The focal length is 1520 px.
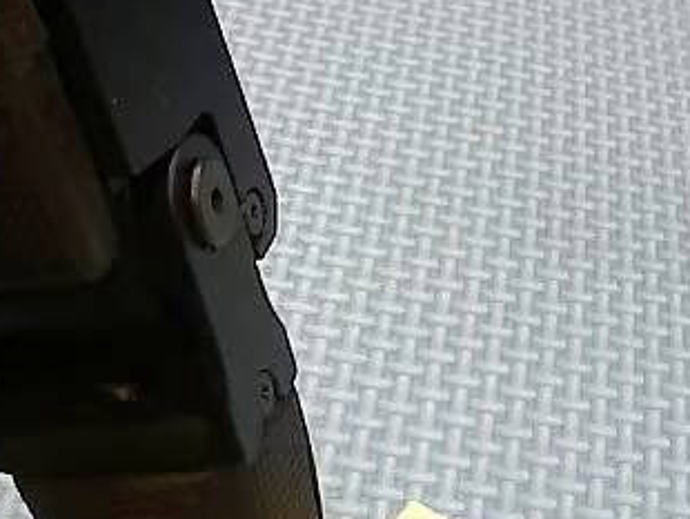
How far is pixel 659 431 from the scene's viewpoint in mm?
216

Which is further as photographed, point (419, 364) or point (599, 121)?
point (599, 121)

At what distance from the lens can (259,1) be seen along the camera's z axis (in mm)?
296

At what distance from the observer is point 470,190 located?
0.841 ft

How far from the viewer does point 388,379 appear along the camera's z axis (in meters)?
0.217

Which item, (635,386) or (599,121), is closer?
(635,386)

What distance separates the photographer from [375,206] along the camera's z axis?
25.0 cm

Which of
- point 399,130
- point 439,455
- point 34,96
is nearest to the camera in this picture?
point 34,96

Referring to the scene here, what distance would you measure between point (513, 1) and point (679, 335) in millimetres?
102

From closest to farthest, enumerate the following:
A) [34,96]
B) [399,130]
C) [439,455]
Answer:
[34,96], [439,455], [399,130]

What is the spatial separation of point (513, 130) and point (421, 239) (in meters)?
0.039

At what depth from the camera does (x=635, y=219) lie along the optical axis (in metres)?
0.256

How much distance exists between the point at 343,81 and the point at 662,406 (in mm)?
92

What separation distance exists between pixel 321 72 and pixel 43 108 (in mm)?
177

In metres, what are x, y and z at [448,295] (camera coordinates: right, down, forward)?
(0.016, 0.005, 0.234)

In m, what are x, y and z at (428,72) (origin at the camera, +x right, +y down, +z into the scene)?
(0.016, -0.035, 0.284)

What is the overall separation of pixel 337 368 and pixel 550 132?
78mm

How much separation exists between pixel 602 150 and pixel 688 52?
0.160ft

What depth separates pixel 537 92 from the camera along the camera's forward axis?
0.283 m

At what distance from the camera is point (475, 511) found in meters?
0.198

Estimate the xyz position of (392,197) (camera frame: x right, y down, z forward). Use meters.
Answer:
(0.008, -0.010, 0.252)

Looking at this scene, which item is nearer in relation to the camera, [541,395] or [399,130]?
[541,395]

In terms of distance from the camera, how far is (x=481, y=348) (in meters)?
0.225
